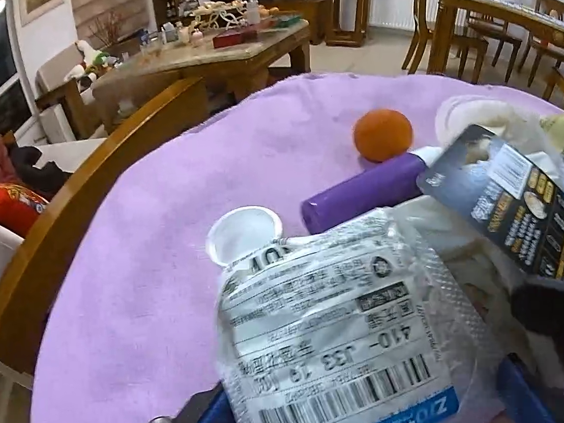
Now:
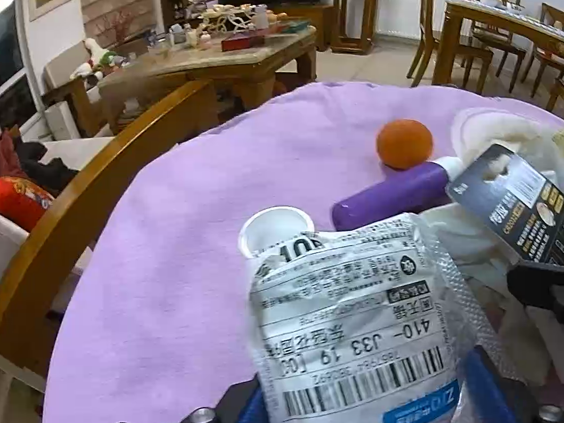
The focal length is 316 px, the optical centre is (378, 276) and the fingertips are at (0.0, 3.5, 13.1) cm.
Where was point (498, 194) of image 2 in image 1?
[480, 184]
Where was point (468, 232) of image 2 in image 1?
[447, 227]
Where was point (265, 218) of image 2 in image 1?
[234, 220]
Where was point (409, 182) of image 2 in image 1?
[385, 175]
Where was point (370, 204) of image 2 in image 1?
[343, 200]
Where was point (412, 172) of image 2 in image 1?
[389, 164]
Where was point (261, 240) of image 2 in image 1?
[230, 241]
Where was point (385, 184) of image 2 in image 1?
[360, 178]
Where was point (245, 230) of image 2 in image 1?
[213, 233]
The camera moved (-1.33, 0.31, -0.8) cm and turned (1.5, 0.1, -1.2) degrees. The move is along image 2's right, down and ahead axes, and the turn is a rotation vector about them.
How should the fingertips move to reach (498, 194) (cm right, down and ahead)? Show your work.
Same point in image 1: (480, 184)
Lens distortion: too large to triangulate
Depth ~ 11.1 cm
Right of the camera ~ 4.6 cm
Down from the camera ~ -3.1 cm
Offset = (right, down, depth) - fingertips = (4.6, -3.1, 11.1) - (0.0, 3.5, 13.1) = (4.6, -6.6, -2.0) cm
Between the fingers? no
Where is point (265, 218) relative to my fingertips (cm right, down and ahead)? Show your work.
Same point in image 1: (234, 220)
Lens distortion: too large to triangulate
Depth ~ 15.2 cm
Right of the camera ~ -5.8 cm
Down from the camera ~ -3.0 cm
Offset = (right, down, depth) - fingertips = (-5.8, -3.0, 15.2) - (0.0, 3.5, 13.1) = (-5.8, -6.5, 2.1) cm
Between the fingers? no
